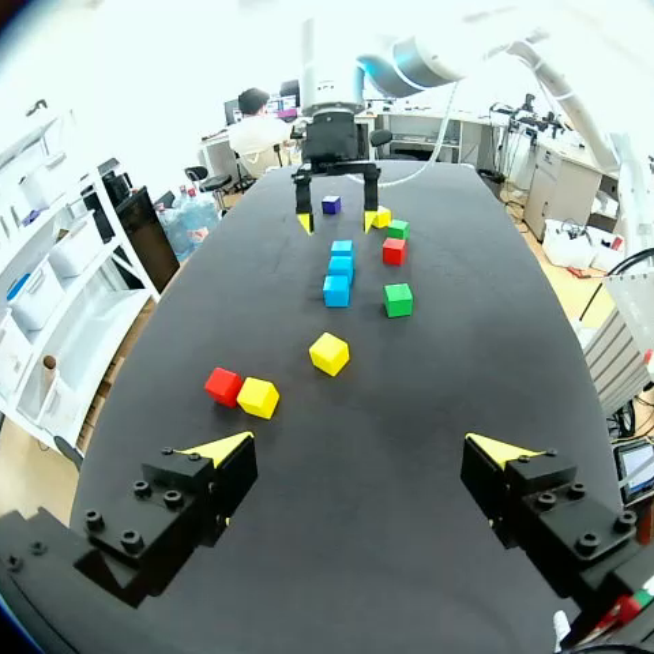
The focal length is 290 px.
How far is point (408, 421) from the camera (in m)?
0.276
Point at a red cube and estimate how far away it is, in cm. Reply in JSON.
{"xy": [225, 384], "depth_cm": 28.4}
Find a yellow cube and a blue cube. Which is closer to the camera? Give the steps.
Yellow cube: at (331, 354), depth ≈ 30.3 cm
Blue cube: at (337, 289), depth ≈ 36.9 cm
Compare the depths: 30.3 < 36.9
Closer to the camera: yellow cube
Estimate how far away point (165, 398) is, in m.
0.301
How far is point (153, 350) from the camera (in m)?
0.352
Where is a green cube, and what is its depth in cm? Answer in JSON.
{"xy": [397, 293], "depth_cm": 35.9}
